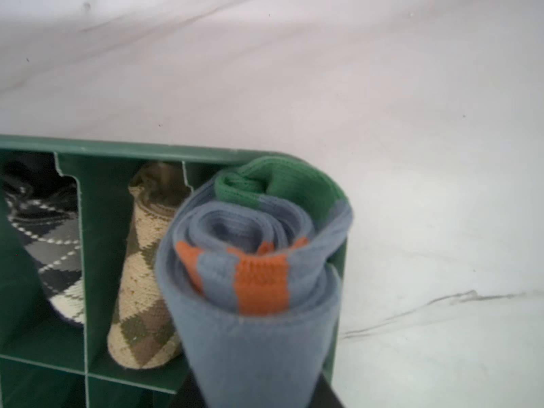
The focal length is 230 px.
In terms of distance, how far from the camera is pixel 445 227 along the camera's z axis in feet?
0.55

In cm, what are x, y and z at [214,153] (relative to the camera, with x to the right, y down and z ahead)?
(-2.2, -1.8, 8.3)

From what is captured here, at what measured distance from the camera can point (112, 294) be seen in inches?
5.06

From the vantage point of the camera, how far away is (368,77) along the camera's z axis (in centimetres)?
15.3

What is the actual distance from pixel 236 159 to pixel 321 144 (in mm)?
94

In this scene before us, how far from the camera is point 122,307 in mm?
112

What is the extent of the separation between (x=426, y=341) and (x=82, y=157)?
246 millimetres

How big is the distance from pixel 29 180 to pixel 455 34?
0.26 m

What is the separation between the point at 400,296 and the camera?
0.580ft

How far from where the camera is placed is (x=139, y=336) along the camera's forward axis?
114 millimetres

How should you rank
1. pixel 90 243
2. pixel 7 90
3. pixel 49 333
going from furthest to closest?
pixel 7 90 → pixel 49 333 → pixel 90 243

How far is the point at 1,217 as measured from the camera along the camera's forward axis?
0.380ft

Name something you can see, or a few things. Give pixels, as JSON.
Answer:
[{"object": "rolled socks", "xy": [252, 265]}]

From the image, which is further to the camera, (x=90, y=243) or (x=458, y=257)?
(x=458, y=257)

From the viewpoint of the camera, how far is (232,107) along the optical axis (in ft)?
0.52

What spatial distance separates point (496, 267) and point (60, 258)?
26.8 cm

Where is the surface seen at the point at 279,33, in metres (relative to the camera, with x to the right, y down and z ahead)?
(0.005, -0.108, 0.150)

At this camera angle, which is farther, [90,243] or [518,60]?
[518,60]
